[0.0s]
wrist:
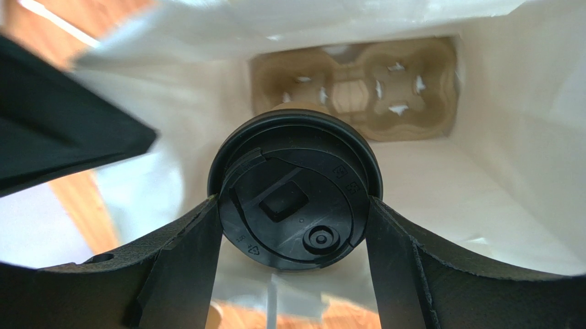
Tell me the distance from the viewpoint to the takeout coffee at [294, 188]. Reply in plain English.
It's 13.4 centimeters away.
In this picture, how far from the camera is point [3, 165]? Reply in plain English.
10.4 centimeters, roughly.
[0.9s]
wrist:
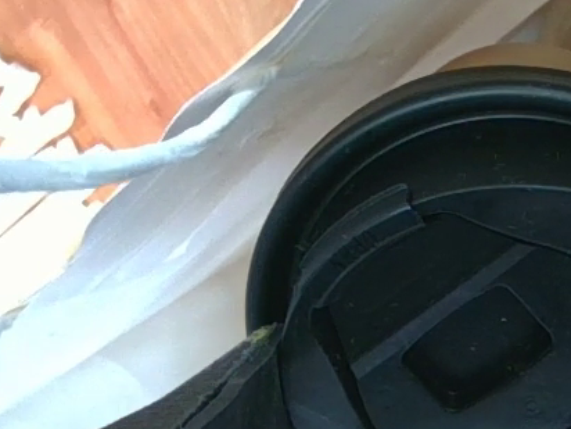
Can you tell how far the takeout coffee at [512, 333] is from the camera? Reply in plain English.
Roughly 13.1 centimeters.
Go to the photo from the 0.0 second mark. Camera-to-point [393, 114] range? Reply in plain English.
It's 32.9 centimeters away.
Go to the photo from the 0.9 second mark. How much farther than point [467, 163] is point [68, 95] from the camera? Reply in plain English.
About 36.8 centimeters.
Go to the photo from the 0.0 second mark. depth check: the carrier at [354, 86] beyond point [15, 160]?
Yep.
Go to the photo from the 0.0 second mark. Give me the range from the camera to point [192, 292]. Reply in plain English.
It's 10.1 centimeters away.
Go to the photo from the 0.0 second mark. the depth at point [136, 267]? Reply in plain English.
Somewhere near 6.7 centimeters.
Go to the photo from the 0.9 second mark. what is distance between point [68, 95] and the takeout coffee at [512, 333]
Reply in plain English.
Around 39.8 centimeters.
